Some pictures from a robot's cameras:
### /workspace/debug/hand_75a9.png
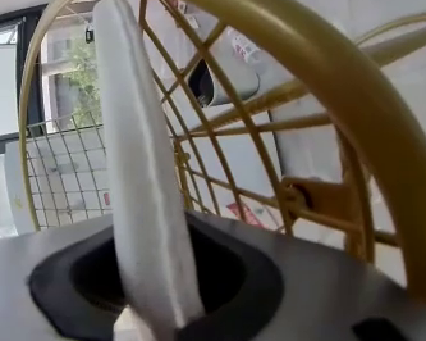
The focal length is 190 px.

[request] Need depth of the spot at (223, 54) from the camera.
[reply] 63.7 cm
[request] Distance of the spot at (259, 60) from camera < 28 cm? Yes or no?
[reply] no
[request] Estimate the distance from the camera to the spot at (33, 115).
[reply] 76.5 cm
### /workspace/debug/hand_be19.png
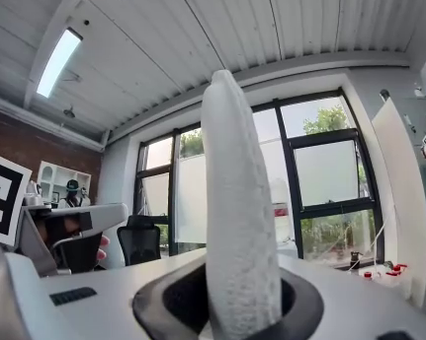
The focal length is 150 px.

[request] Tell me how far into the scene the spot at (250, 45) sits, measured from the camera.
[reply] 138.9 cm
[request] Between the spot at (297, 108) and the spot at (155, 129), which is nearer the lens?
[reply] the spot at (297, 108)
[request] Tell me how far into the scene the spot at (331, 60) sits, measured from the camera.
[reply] 119.5 cm
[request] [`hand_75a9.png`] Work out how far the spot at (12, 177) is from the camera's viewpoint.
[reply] 33.3 cm
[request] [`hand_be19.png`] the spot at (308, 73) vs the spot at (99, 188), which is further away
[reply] the spot at (99, 188)
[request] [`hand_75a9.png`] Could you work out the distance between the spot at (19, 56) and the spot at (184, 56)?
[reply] 107.0 cm
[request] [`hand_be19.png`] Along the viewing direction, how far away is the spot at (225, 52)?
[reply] 150.0 cm
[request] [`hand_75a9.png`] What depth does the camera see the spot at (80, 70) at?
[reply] 95.3 cm
